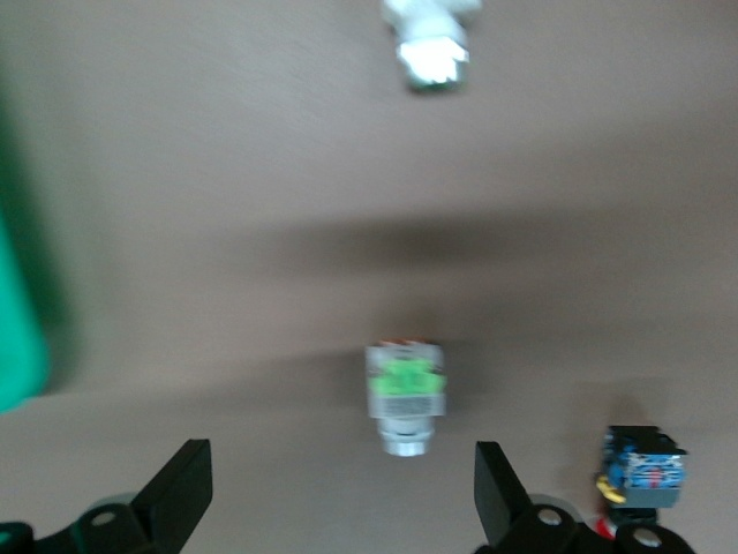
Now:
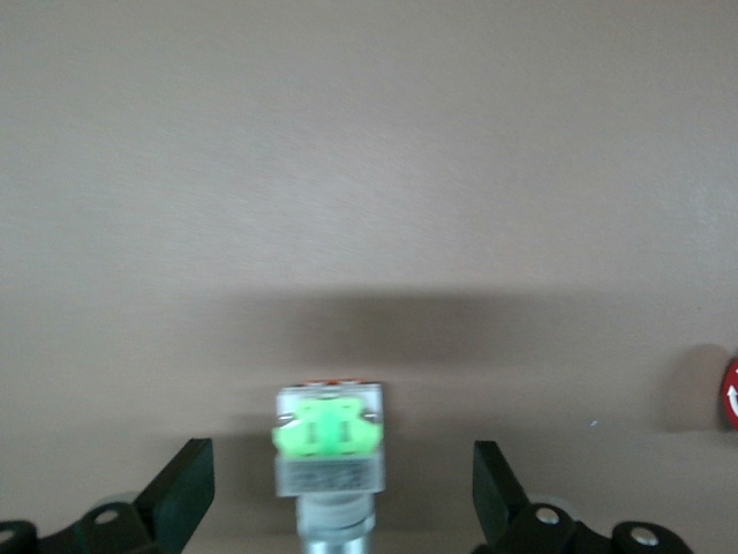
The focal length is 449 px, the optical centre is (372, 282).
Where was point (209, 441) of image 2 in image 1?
on the gripper
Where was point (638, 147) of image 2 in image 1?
out of view
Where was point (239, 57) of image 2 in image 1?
out of view
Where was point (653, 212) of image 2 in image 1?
out of view
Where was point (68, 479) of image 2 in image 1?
[199, 62]
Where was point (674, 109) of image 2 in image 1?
out of view
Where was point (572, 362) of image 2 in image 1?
out of view
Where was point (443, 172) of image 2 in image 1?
out of view
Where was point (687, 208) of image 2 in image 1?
out of view
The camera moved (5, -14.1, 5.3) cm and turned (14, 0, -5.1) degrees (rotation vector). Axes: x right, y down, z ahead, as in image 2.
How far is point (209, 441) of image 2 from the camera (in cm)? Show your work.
Match in image 1: it moves with the camera, so can't triangulate
Depth by eye ≈ 14.7 cm
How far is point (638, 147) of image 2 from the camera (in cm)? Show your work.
Match in image 1: out of view, so can't triangulate
Depth by eye ≈ 18.0 cm
